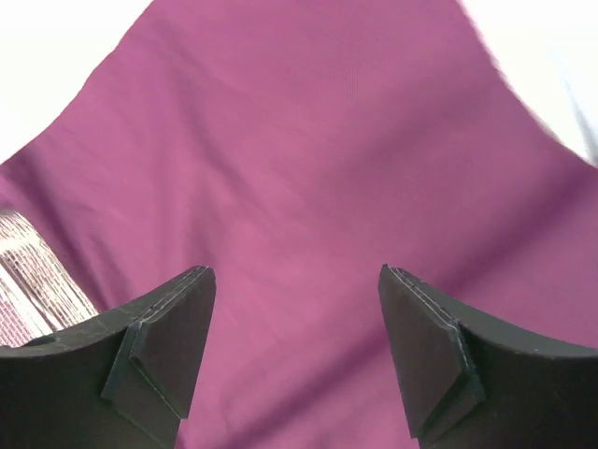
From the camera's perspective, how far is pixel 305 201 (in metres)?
0.312

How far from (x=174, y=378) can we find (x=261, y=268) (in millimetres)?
220

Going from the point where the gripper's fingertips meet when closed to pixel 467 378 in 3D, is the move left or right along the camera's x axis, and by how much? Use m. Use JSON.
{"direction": "right", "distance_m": 0.038}

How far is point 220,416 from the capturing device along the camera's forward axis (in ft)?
1.150

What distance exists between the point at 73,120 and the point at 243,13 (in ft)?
0.555

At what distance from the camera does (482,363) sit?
68 mm

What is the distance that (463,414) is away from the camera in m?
0.076

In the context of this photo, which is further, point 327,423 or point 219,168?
point 327,423

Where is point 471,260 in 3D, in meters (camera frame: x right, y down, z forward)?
(0.150, 0.032, 0.316)

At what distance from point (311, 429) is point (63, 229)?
29.3 centimetres

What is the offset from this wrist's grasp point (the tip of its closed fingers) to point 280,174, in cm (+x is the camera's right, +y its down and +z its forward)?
(-1.1, -6.0, 16.0)

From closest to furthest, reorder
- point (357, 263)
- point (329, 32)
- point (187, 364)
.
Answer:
point (187, 364) < point (329, 32) < point (357, 263)

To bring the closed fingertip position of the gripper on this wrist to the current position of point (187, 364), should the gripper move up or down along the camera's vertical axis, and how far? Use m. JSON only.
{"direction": "down", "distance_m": 0.026}

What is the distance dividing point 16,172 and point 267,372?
285 mm

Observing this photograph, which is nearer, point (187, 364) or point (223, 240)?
point (187, 364)

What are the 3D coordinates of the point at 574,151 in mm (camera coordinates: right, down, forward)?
(226, -59, 296)

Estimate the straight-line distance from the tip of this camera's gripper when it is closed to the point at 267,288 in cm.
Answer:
18.3

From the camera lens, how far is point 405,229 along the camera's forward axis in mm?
313

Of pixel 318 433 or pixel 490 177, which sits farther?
pixel 318 433

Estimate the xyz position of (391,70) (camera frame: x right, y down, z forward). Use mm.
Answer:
(76, -121, 291)

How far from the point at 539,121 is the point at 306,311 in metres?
0.250

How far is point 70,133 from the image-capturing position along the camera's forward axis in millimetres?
313

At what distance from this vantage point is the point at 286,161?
1.008ft

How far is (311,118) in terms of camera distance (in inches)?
11.82

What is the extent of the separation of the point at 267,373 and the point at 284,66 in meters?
0.270

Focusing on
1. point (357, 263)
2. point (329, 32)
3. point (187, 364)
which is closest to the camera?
point (187, 364)

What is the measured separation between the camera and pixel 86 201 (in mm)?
320
